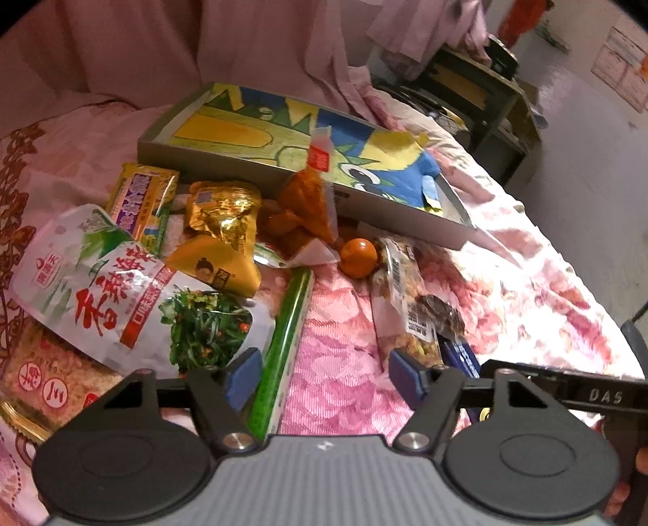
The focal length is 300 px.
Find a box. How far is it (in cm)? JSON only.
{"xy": [260, 167], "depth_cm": 23.2}
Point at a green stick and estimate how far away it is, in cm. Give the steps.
Position in the image: (283, 348)
Edge pixels: (267, 349), (295, 357)
Apparent size = √((295 - 267)² + (357 - 349)²) = 29 px
Actual size ≈ 1.7 cm
Distance = focal length · actual size / apparent size = 300 · 1.7 / 29 = 17.6 cm
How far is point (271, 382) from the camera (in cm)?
15.8
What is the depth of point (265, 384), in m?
0.16
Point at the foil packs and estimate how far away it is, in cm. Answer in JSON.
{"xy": [220, 215], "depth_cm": 21.4}
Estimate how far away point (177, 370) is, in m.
0.13
